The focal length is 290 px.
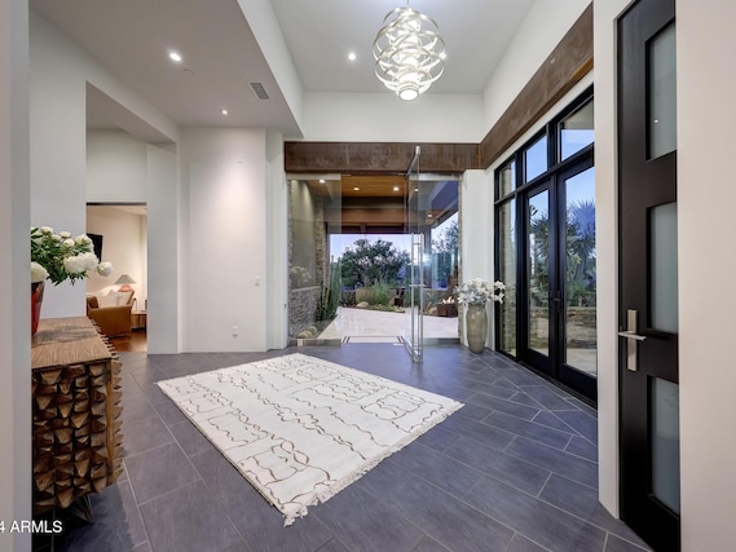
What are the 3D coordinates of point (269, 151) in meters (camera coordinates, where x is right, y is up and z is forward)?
(-1.59, 2.05, 4.94)

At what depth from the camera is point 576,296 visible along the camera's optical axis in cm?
304

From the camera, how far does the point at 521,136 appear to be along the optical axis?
3.86 meters

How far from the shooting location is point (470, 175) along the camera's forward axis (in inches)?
200

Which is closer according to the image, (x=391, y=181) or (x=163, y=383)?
(x=163, y=383)

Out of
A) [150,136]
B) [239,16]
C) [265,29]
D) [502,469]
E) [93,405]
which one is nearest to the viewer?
[93,405]

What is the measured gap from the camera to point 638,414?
1.35 metres

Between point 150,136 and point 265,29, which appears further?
point 150,136

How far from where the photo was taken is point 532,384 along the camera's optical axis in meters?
3.23

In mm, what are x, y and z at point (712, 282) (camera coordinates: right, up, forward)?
(1264, -24, 1001)

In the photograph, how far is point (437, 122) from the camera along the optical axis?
502 cm

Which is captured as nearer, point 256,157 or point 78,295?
point 78,295

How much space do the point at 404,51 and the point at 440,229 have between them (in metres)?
3.15

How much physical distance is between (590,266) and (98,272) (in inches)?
161

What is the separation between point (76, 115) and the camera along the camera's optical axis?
3142 mm

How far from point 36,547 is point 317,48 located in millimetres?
5276

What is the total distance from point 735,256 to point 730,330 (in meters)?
0.26

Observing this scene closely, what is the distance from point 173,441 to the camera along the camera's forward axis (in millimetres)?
2315

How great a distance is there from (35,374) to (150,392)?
2458mm

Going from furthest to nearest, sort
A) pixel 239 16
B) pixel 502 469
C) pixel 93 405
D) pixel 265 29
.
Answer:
pixel 265 29 → pixel 239 16 → pixel 502 469 → pixel 93 405

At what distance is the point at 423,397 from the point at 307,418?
1146 mm

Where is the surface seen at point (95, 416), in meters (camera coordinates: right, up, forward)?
(-1.16, -0.61, 1.32)

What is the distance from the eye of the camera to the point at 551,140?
3.31 metres
